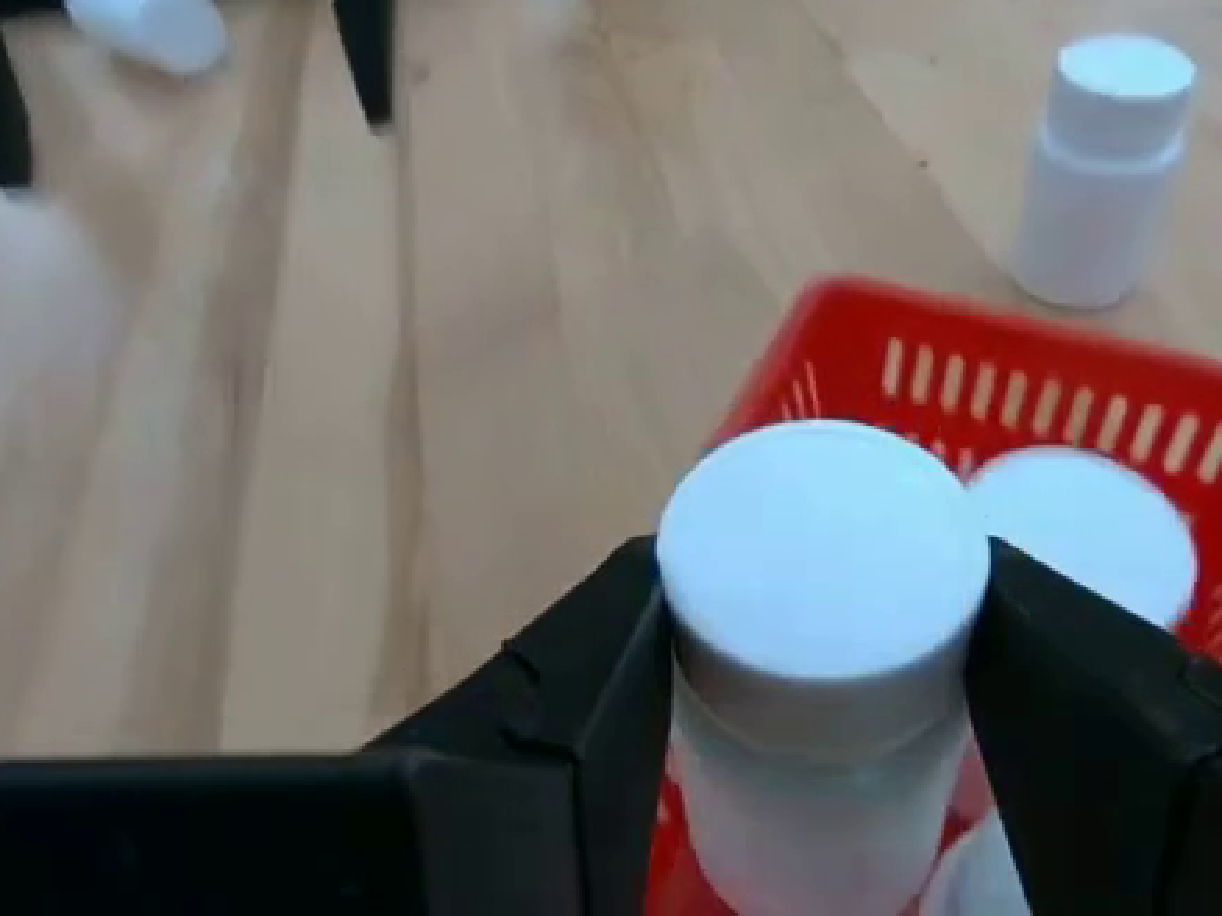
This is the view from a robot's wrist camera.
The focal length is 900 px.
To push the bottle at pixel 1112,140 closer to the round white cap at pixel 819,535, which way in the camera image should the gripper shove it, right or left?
Left
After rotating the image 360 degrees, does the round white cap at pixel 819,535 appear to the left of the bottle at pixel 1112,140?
Yes
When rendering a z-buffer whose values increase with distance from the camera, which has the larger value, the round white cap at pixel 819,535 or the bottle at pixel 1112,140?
The bottle
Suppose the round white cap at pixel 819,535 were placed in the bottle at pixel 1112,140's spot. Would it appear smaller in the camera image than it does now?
Yes
